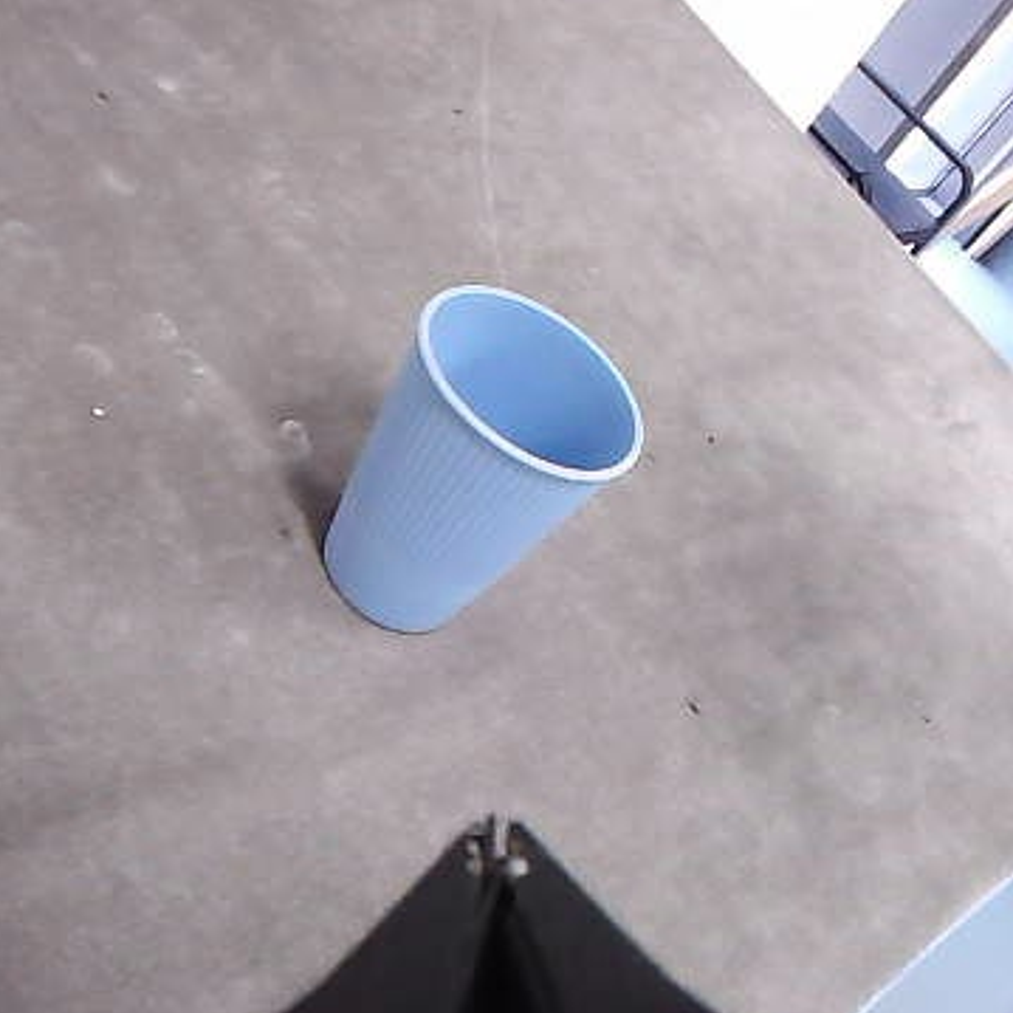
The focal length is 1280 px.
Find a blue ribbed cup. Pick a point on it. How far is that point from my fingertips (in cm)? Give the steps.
Where the fingertips would meet: pixel (494, 867), depth: about 13.3 cm
Blue ribbed cup: pixel (413, 534), depth: about 41.9 cm
Ahead = object depth - fingertip depth = 41.9 - 13.3 = 28.6 cm
Right of the fingertips: about -2.7 cm
Down from the fingertips: about -5.1 cm
Distance = sqrt(ahead^2 + right^2 + down^2) = sqrt(28.6^2 + (-2.7)^2 + (-5.1)^2) = 29.2 cm
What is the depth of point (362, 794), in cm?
41.2
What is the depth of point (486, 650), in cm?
48.0
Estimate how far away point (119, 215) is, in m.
0.523
